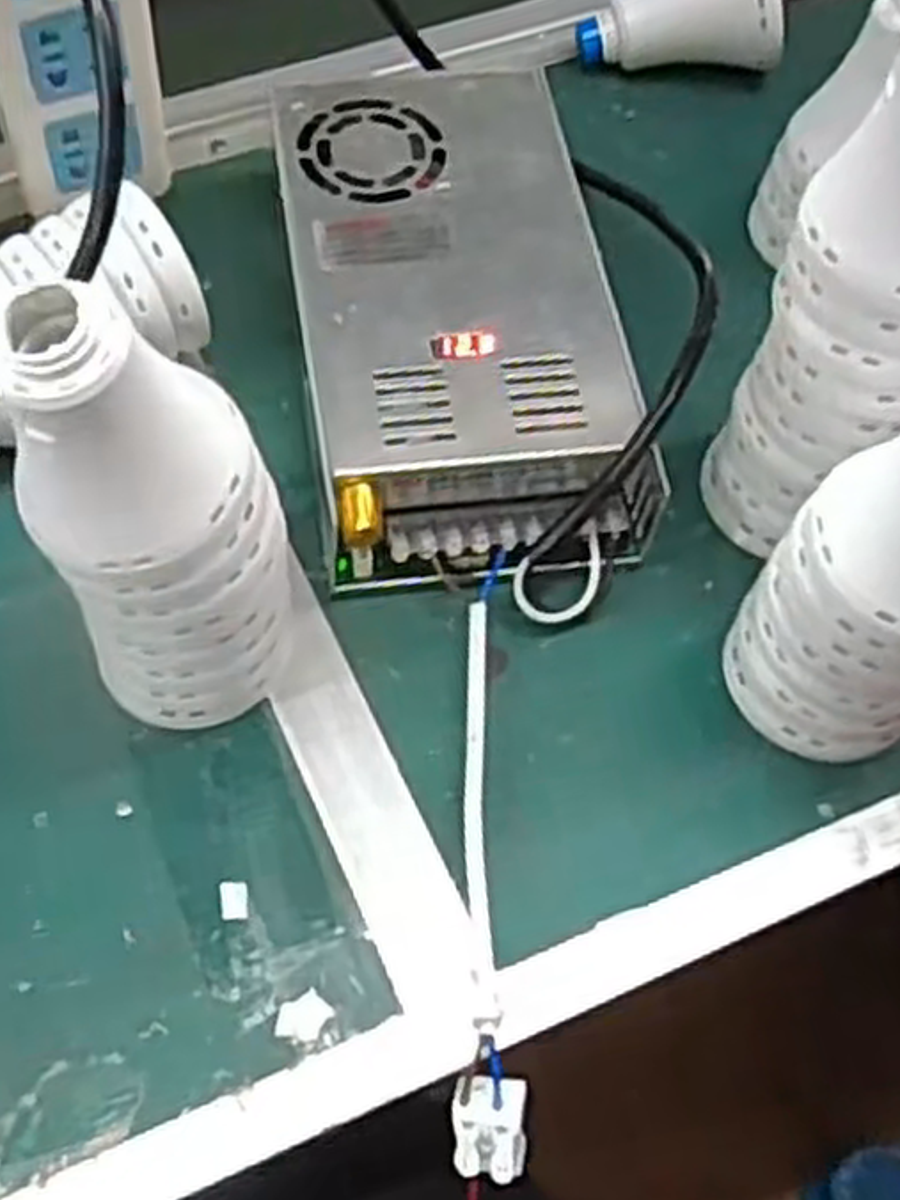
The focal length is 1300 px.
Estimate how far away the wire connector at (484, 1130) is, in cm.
39.0
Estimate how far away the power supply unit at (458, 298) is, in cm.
49.5
